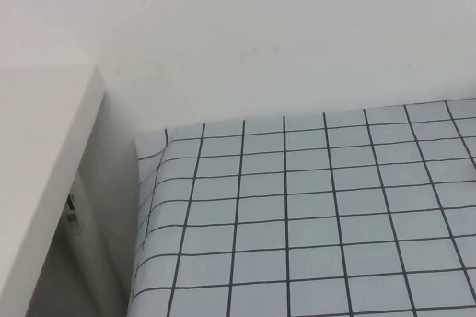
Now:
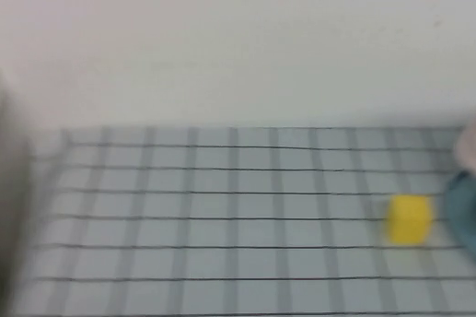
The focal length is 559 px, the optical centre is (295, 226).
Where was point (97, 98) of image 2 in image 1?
[191, 96]
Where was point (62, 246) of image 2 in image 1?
[171, 226]
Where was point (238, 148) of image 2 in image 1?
[330, 130]
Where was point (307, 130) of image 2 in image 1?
[396, 107]
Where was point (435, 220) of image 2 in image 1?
out of view
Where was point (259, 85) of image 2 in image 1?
[346, 65]
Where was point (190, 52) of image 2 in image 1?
[276, 39]
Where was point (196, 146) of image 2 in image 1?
[288, 132]
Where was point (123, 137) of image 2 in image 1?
[218, 132]
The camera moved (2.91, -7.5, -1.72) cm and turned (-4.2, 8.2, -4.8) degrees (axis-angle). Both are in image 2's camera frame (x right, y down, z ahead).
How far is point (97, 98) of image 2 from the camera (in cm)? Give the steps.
Match in image 1: (191, 96)
Lens distortion: small
Corrected for the turn = (191, 96) rotated by (4.2, -8.2, 4.8) degrees = (116, 34)
Shift in y = 34 − 98 = -64 px
Pixels from centre = 34 − 226 = -192 px
Depth = (focal length × move down − pixels from centre × move ahead) ÷ shift = (559 × (-7.5) − (-192) × (-1.72)) ÷ (-64) = (-4192.5 − 330.24) ÷ (-64) = -4522.74 ÷ (-64) = 70.7 cm
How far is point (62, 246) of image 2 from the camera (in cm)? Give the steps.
Match in image 1: (171, 226)
Lens distortion: small
Corrected for the turn = (171, 226) rotated by (4.2, -8.2, 4.8) degrees = (85, 170)
Shift in y = 170 − 246 = -76 px
Pixels from centre = 170 − 226 = -56 px
Depth = (focal length × move down − pixels from centre × move ahead) ÷ shift = (559 × (-7.5) − (-56) × (-1.72)) ÷ (-76) = (-4192.5 − 96.32) ÷ (-76) = -4288.82 ÷ (-76) = 56.4 cm
